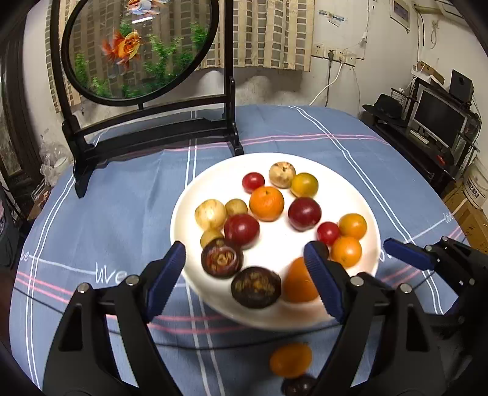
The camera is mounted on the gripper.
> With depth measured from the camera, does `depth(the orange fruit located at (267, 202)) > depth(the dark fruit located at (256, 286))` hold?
Yes
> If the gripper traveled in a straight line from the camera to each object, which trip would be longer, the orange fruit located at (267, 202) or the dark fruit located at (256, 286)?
The orange fruit
